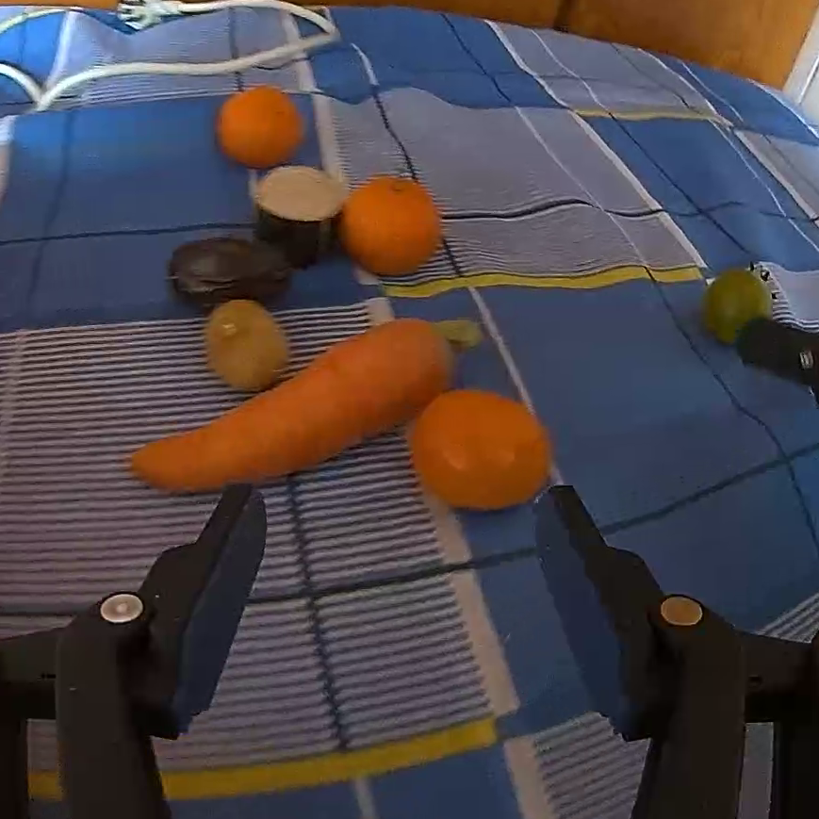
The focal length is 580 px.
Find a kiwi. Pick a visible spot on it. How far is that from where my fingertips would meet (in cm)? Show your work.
Where the fingertips would meet: at (397, 493), depth: about 13.1 cm
Kiwi: at (246, 343), depth: about 16.8 cm
Forward = object depth - fingertip depth = 16.8 - 13.1 = 3.7 cm
Right of the fingertips: about -4.5 cm
Down from the fingertips: about -3.4 cm
Distance = sqrt(forward^2 + right^2 + down^2) = sqrt(3.7^2 + (-4.5)^2 + (-3.4)^2) = 6.7 cm
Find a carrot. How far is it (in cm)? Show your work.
Pixel: (301, 412)
Edge pixels: (152, 487), (451, 346)
Size in the image = sqrt((451 - 152)^2 + (487 - 346)^2) = 331 px
Actual size: about 9.5 cm
Depth = focal length * actual size / size in the image = 580 * 9.5 / 331 = 16.6 cm
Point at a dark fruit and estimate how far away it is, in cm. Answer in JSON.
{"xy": [230, 270], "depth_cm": 17.8}
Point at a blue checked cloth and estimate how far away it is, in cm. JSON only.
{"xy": [593, 214], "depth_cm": 27.0}
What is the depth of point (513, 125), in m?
0.317
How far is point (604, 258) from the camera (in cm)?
24.8
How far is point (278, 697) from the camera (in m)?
0.117
